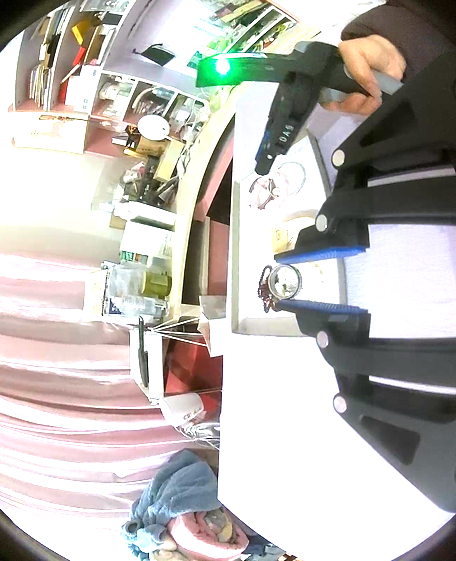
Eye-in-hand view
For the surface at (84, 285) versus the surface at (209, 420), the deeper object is the surface at (84, 285).
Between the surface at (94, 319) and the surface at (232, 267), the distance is 23.4 inches.
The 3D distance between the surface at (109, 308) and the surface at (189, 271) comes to 12.7 inches.
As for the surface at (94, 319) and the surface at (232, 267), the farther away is the surface at (94, 319).
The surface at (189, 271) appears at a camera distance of 30.6 inches.
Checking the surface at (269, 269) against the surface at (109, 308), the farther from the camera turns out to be the surface at (109, 308).
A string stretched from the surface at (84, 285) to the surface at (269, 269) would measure 35.1 inches.
